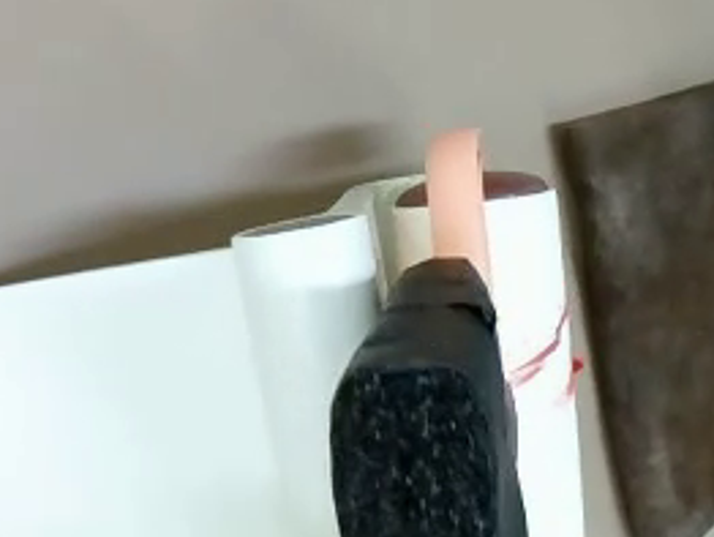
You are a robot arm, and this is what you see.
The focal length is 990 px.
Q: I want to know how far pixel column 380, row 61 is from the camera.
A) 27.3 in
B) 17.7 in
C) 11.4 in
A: C
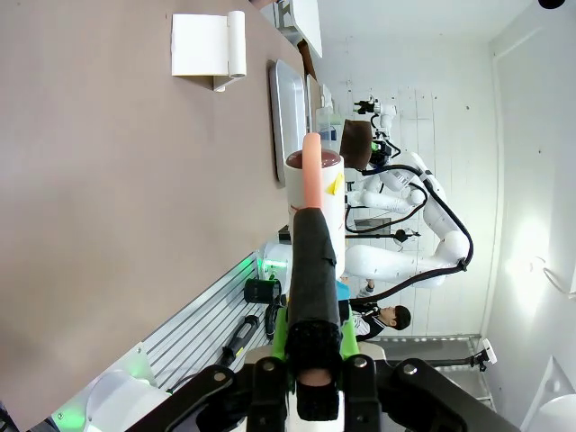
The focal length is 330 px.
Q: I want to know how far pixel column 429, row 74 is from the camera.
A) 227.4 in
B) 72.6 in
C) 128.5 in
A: C
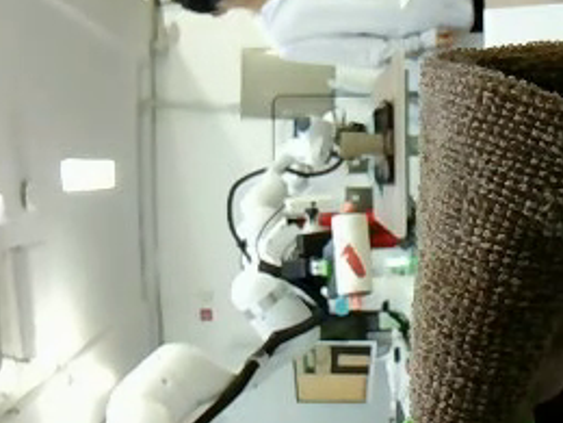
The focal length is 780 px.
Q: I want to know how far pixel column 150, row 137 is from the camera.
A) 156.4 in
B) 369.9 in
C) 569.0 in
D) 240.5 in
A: D
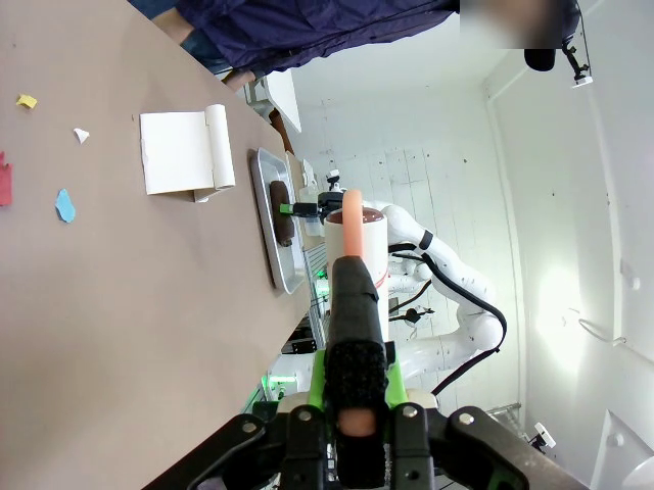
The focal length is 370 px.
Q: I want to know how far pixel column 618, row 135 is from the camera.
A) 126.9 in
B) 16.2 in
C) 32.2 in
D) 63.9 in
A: D
